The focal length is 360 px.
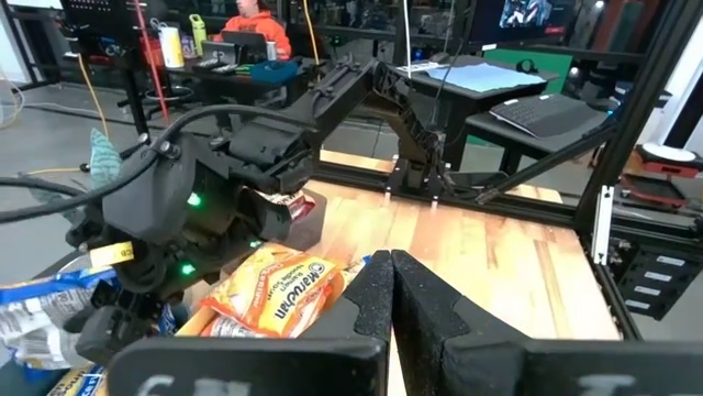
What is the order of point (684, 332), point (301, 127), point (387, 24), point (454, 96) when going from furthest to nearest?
point (387, 24), point (684, 332), point (454, 96), point (301, 127)

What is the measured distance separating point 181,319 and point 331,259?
0.264 metres

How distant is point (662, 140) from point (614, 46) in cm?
100.8

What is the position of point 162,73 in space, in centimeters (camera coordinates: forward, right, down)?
(212.5, -116.1, -77.5)

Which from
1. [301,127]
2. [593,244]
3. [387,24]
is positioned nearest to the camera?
[301,127]

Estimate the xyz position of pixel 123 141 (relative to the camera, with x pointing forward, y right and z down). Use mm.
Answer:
(2891, -1896, -496)

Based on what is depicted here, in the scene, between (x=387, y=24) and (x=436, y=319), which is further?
(x=387, y=24)

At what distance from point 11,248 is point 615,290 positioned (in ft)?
8.205

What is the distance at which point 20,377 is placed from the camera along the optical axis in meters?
0.357

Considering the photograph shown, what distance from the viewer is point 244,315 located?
1.320ft

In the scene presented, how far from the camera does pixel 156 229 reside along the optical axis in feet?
0.734

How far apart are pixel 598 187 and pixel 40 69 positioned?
16.892 ft

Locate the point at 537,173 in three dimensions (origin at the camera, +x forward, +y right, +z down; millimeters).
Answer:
(722, 373, -58)

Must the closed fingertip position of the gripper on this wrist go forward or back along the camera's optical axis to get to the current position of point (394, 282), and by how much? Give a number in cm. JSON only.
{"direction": "back", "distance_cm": 2.4}

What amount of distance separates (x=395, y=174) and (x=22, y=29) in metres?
4.781

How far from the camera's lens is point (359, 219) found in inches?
29.43

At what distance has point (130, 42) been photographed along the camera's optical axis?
6.612 ft

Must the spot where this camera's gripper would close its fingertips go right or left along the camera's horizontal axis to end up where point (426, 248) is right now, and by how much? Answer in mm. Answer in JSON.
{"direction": "right", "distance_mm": 127}

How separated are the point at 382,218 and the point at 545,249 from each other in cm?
32.7

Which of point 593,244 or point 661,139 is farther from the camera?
point 661,139

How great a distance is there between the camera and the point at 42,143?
2805mm

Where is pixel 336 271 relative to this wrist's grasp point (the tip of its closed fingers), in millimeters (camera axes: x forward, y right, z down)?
(360, -34, 72)

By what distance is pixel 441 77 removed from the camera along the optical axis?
124.7 centimetres

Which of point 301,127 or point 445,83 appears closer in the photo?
point 301,127

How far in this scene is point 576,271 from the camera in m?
0.647

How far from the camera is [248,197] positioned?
0.288 meters

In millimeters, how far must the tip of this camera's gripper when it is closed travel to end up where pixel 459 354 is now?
57
